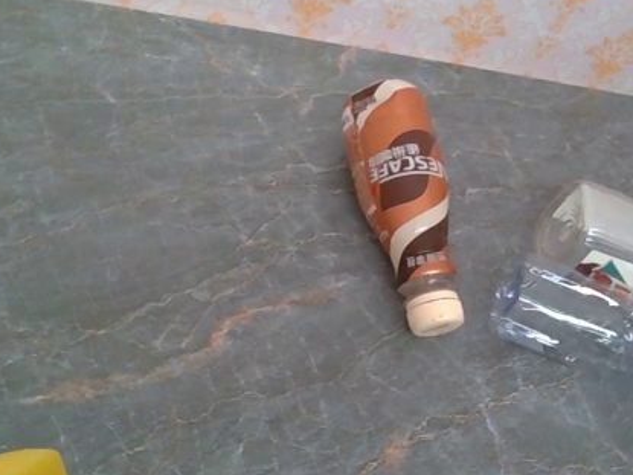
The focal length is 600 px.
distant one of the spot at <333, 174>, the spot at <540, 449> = the spot at <333, 174>
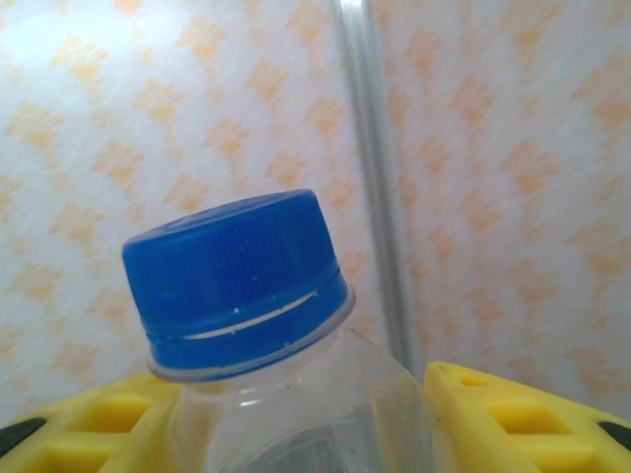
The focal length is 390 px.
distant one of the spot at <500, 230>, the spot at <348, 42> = the spot at <348, 42>
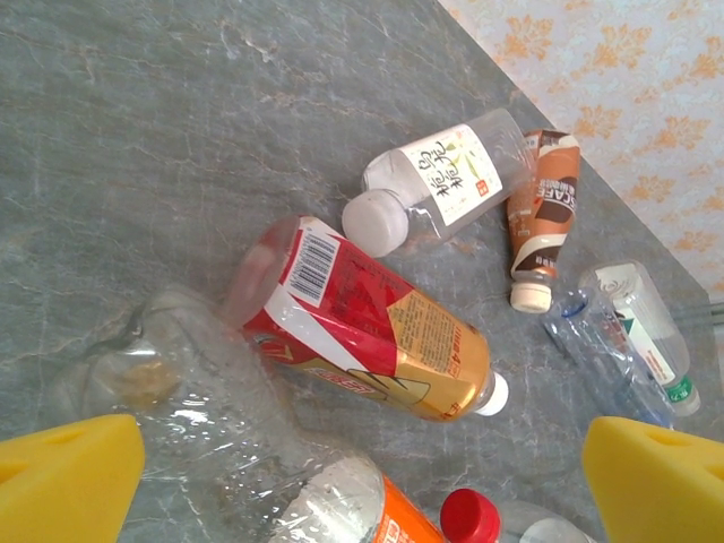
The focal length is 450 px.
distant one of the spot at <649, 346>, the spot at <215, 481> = the spot at <649, 346>
